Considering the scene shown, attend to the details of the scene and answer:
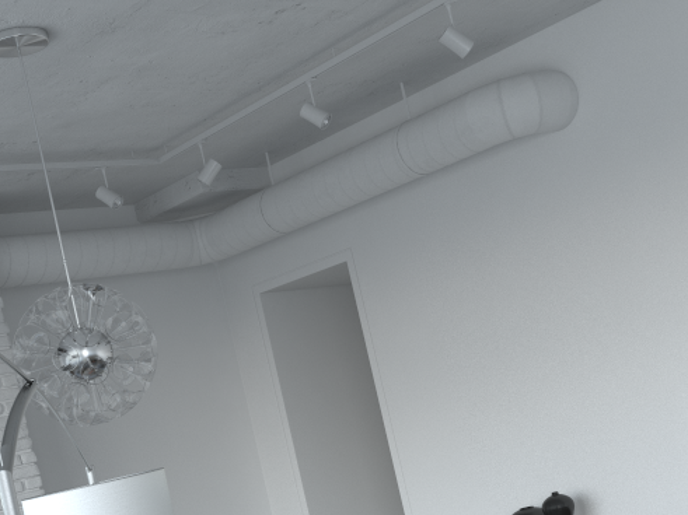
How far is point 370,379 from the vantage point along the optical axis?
9048 millimetres

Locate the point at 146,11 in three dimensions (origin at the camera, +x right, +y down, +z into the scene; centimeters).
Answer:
(-78, -97, 498)

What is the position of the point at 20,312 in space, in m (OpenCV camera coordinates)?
(-2.05, 0.35, 7.81)

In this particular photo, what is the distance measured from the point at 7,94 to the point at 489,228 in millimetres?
2755

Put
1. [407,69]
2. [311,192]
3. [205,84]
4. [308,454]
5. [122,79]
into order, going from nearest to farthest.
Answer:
[122,79], [205,84], [407,69], [311,192], [308,454]

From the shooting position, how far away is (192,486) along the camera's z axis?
8.32m

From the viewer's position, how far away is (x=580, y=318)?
6559 millimetres

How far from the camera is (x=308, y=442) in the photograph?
854 cm

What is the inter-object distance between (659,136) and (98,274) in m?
3.58

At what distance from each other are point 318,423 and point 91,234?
2.10m

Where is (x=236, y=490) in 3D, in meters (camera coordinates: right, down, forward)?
(-0.75, 1.62, 8.53)

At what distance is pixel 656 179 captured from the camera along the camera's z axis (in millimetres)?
6157

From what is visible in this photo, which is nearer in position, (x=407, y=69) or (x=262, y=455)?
(x=407, y=69)

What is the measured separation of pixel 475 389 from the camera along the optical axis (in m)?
7.15

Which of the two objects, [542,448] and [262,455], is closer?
[542,448]

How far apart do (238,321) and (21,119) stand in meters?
3.08

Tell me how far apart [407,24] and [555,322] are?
1915mm

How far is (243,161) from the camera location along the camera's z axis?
26.4ft

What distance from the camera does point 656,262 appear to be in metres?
6.19

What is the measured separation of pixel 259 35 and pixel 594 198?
6.48 ft

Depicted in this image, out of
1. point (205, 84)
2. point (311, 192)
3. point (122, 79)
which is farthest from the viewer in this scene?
point (311, 192)

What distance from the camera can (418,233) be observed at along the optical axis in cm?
739

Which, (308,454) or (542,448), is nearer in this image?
(542,448)
